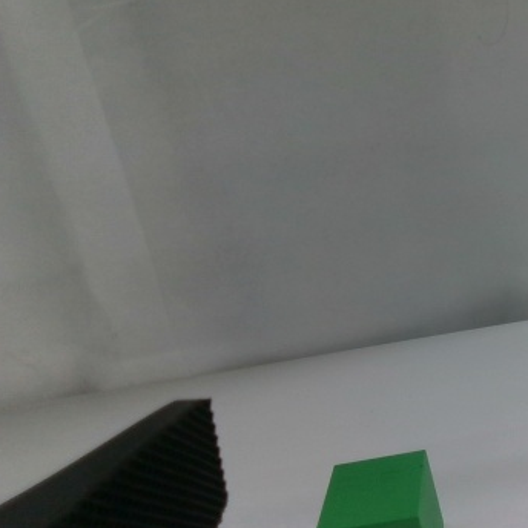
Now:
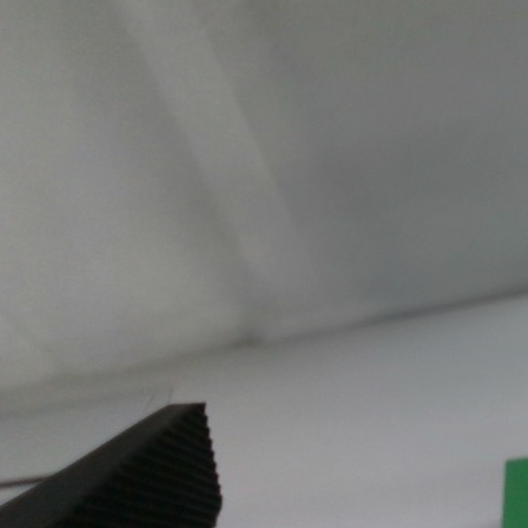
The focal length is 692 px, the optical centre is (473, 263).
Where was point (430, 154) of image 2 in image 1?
[298, 184]
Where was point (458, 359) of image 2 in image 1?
[311, 399]
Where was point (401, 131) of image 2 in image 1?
[269, 157]
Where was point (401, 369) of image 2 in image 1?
[248, 410]
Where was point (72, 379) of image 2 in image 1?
out of view
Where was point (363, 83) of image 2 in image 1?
[232, 104]
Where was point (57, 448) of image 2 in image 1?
out of view
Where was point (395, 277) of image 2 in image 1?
[254, 317]
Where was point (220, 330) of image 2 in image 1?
[51, 374]
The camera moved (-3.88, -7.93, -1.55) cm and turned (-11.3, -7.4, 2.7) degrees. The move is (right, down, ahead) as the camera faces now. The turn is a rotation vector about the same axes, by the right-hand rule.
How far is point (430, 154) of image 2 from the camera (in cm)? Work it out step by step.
In image 1: (298, 184)
Lens distortion: small
Without the rotation = (298, 184) rotated by (11.3, 7.4, -2.7) degrees = (379, 51)
Disparity in y = 51 - 154 = -103 px
Pixels from centre = 51 - 263 = -212 px
Depth = (focal length * move down - pixels from centre * move ahead) / disparity = (692 * (-7.93) - (-212) * (-1.55)) / (-103) = (-5487.56 - 328.6) / (-103) = -5816.16 / (-103) = 56.5 cm
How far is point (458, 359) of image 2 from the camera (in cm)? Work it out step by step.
In image 1: (311, 399)
Lens distortion: small
Without the rotation = (311, 399) rotated by (11.3, 7.4, -2.7) degrees = (409, 264)
Disparity in y = 264 - 359 = -95 px
Pixels from centre = 264 - 263 = 1 px
Depth = (focal length * move down - pixels from centre * move ahead) / disparity = (692 * (-7.93) - 1 * (-1.55)) / (-95) = (-5487.56 - (-1.55)) / (-95) = -5486.01 / (-95) = 57.7 cm
